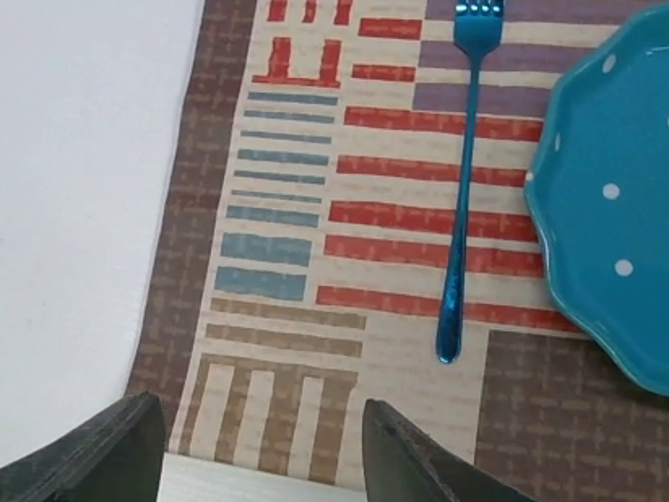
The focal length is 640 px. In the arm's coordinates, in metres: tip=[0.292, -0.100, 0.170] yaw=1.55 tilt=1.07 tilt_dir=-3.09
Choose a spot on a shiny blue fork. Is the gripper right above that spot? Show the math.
Shiny blue fork: pixel (468, 155)
Spot straight below the gripper: (310, 428)
Offset right in the image ≈ 0.078 m
Offset up in the image ≈ 0.133 m
Image right, in the arm's axes = (cos(yaw), sin(yaw)) = (cos(1.55), sin(1.55)) = (0.021, 1.000)
Image up, in the arm's axes = (-sin(yaw), cos(yaw)) = (-1.000, 0.021)
Move = offset right × image right + offset up × image up = 0.078 × (0.021, 1.000) + 0.133 × (-1.000, 0.021) = (-0.131, 0.081) m
New position = tip + move = (0.292, -0.100) + (-0.131, 0.081) = (0.161, -0.019) m
Length of the move = √((-0.131)² + 0.081²) = 0.154 m
Lined up (within 0.02 m)? 0.154 ≥ 0.02, so no
